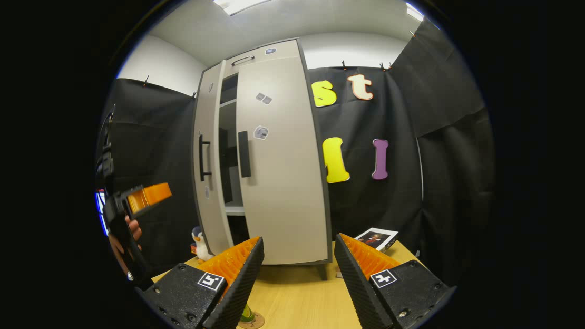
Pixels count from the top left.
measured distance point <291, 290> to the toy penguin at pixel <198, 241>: 446 millimeters
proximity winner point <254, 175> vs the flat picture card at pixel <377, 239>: point <254, 175>
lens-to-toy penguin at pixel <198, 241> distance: 515 millimeters
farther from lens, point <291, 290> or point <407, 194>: point <407, 194>
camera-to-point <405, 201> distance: 850 millimeters
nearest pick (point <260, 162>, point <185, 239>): point <260, 162>
